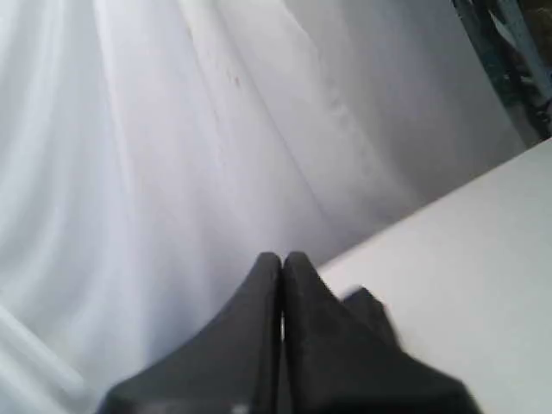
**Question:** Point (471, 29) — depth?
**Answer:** approx. 89.7 cm

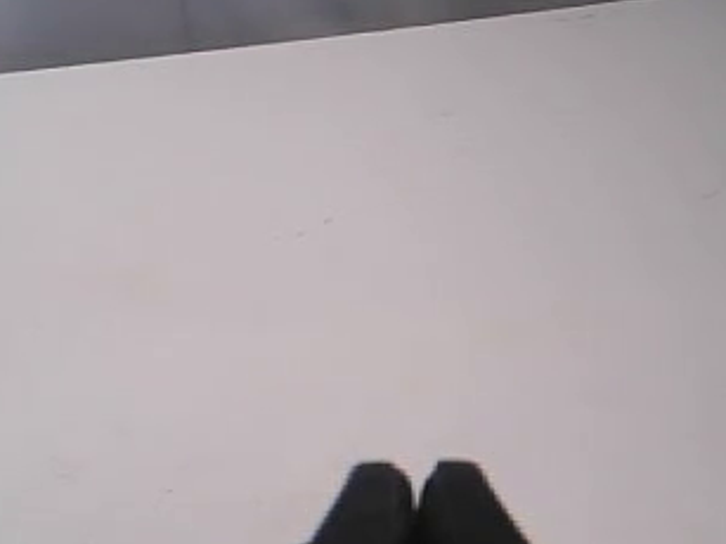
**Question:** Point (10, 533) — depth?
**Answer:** approx. 37.8 cm

